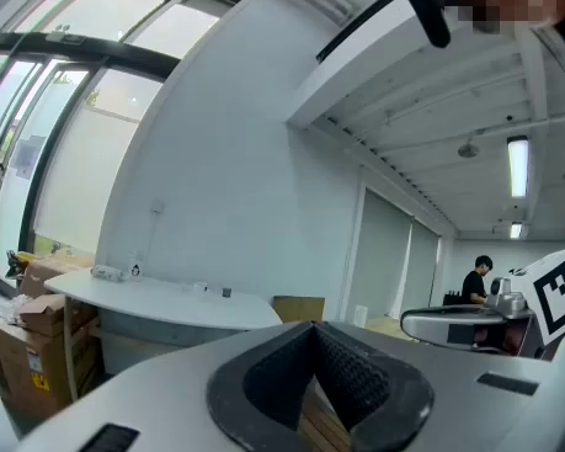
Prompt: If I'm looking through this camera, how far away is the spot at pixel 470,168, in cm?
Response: Approximately 171.2 cm.

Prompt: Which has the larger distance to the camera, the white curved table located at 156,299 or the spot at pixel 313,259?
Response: The spot at pixel 313,259.

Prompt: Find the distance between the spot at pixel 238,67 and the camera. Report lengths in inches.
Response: Approximately 60.5 in.

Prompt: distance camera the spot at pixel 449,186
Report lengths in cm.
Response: Approximately 229.3 cm.

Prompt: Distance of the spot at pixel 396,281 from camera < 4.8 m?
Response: Yep.

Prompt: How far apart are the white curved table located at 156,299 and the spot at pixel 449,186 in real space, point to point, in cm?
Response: Approximately 379.3 cm.

